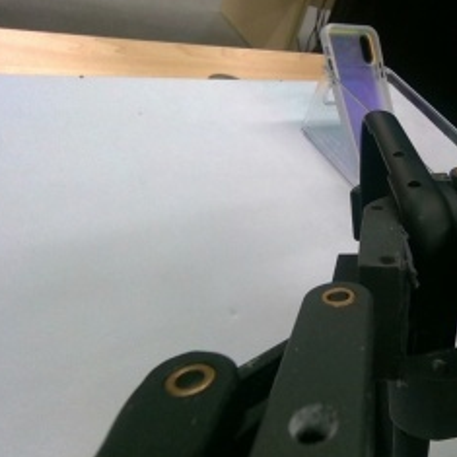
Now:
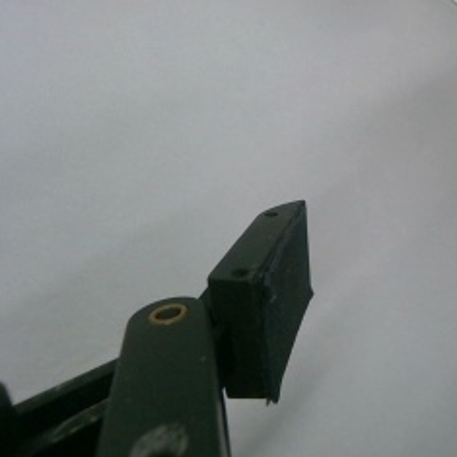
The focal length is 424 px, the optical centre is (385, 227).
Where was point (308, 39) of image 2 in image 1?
[271, 328]
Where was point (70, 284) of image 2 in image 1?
out of view
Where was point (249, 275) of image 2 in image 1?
on the gripper
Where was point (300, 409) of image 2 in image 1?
out of view
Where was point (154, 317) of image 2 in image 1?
on the gripper
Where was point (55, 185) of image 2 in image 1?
out of view
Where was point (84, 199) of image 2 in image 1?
out of view
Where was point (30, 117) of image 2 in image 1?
out of view
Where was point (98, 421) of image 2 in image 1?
on the gripper
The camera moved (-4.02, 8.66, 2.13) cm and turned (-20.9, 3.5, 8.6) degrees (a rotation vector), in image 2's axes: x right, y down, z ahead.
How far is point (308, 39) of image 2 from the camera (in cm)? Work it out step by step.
Match in image 1: (271, 328)
Lens distortion: small
Without the rotation = (271, 328) rotated by (20.9, -3.5, -8.6) degrees = (251, 190)
Parallax in y = 190 - 39 = 151 px
Pixels from centre = 190 - 227 = -37 px
Depth = (focal length * move down - pixels from centre * move ahead) / parallax = (424 * 8.66 - (-37) * 2.13) / 151 = (3671.84 - (-78.81)) / 151 = 3750.65 / 151 = 24.8 cm
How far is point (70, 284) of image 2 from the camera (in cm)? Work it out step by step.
Match in image 1: out of view, so can't triangulate
Depth by eye ≈ 13.9 cm
